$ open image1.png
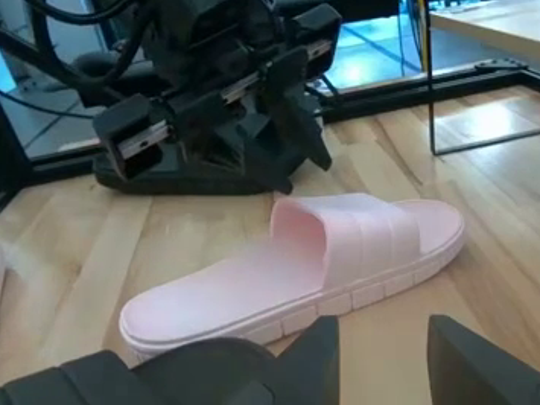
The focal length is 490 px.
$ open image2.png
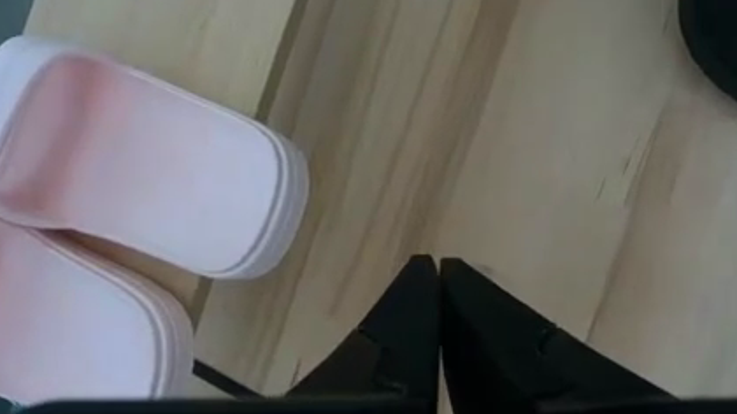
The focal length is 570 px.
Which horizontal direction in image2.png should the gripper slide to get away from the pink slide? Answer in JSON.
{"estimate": "right"}
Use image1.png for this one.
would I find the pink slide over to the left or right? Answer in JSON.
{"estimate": "right"}
